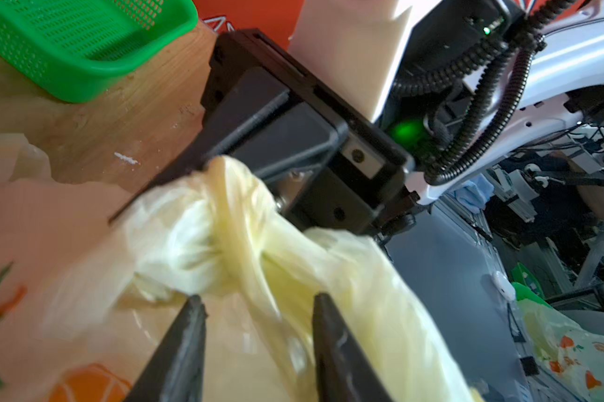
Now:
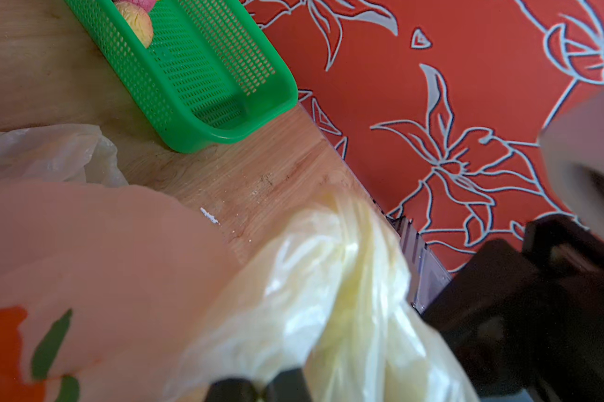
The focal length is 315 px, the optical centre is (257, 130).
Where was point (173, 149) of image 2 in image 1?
[67, 101]
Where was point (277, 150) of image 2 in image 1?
[194, 80]
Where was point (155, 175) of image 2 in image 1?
[50, 132]
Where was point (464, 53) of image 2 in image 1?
out of view
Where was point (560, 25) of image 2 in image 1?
out of view
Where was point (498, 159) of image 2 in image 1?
hidden
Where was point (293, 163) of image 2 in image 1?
hidden
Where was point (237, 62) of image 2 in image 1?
out of view
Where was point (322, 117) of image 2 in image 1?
hidden
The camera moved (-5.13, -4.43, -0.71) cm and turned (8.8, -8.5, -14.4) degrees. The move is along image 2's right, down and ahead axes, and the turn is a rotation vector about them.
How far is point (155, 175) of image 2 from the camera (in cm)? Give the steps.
In image 1: (50, 132)
Lens distortion: small
Without the rotation = (50, 132) rotated by (-8.8, 8.5, 14.4) degrees = (111, 136)
Parallax in x = 111 - 155 = -44 px
Pixels from centre = 111 - 257 = -146 px
Depth = (focal length · move right - pixels from centre · move ahead) / parallax = (315 · (-5.13) - (-146) · (-0.71)) / (-44) = (-1615.95 - 103.66) / (-44) = -1719.61 / (-44) = 39.1 cm
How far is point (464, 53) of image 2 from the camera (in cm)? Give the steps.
In image 1: out of view, so can't triangulate
Depth by eye ≈ 59.7 cm
